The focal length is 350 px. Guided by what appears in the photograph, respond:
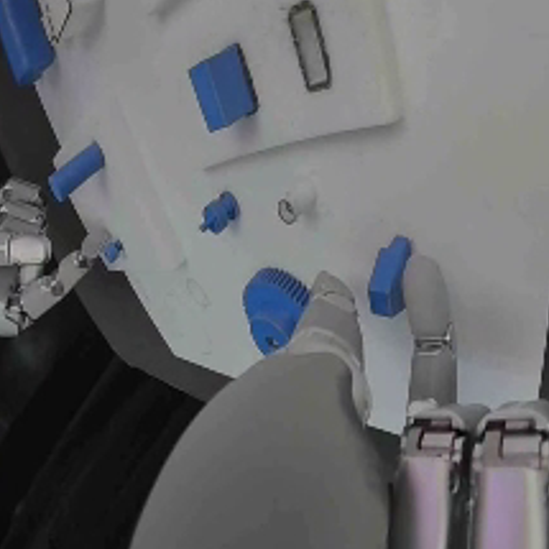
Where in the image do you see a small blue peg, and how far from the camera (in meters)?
[386,269], 0.124 meters

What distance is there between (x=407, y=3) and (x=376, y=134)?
0.127 ft

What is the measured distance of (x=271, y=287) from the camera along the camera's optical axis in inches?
7.55

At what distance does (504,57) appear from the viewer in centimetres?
7.9

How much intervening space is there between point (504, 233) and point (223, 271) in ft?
0.577

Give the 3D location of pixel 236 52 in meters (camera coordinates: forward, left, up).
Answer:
(0.127, 0.017, 0.067)

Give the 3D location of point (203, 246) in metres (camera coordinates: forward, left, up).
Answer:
(0.236, 0.048, 0.016)

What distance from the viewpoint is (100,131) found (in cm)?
22.1

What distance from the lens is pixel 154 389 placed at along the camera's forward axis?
1.144 metres

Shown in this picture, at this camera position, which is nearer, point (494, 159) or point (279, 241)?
point (494, 159)

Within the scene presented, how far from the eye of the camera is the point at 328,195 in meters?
0.149

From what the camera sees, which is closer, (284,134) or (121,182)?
(284,134)

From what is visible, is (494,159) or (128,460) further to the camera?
(128,460)

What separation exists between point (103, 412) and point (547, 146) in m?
1.288

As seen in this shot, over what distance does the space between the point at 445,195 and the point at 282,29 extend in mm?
74

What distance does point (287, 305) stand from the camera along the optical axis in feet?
0.617

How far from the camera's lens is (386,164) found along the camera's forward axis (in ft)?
0.404

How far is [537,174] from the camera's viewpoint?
0.086m
